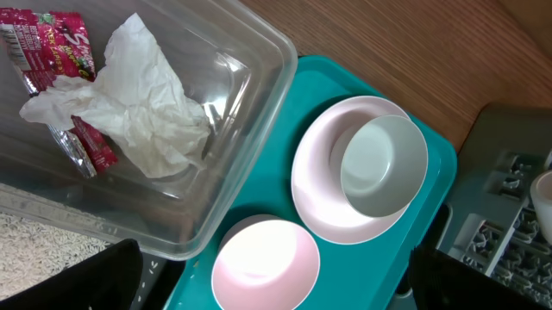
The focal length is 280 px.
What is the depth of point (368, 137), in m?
0.355
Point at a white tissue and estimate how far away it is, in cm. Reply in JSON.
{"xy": [134, 104], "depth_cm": 24.1}
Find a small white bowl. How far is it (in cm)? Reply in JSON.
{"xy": [267, 263], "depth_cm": 33.9}
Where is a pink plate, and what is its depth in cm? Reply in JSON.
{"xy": [330, 218], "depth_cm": 35.9}
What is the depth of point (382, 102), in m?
0.332
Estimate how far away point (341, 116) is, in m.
0.326
